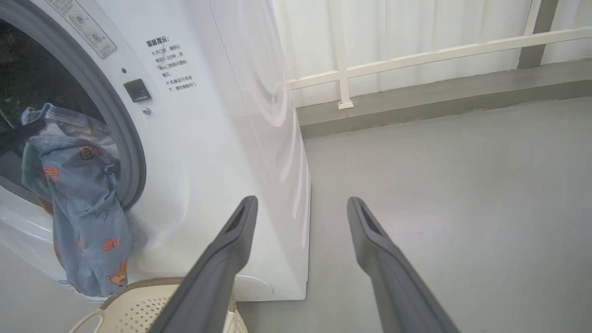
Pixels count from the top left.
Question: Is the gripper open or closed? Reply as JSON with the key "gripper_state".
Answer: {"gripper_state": "open"}

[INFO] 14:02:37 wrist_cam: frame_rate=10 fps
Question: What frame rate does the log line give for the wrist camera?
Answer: 10 fps

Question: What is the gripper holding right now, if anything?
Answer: Nothing

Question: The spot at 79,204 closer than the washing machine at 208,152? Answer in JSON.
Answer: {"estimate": false}

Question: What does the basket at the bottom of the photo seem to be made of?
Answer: It seems to be made of plastic.

